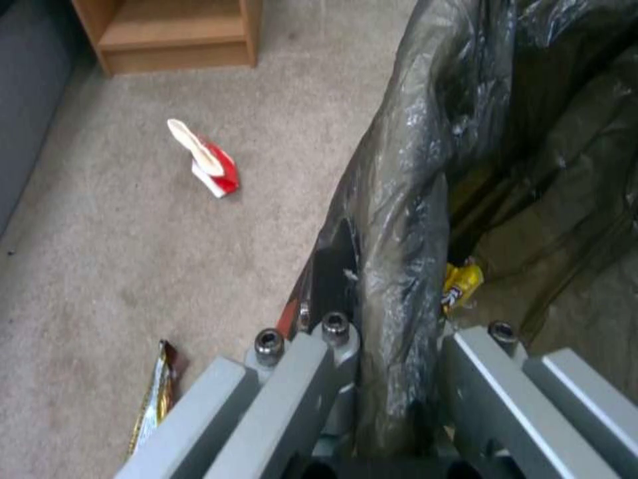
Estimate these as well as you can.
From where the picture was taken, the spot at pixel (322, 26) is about 93.7 cm away.
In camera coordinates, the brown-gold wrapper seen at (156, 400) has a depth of 46.3 cm.
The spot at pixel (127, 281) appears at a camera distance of 57.4 cm.
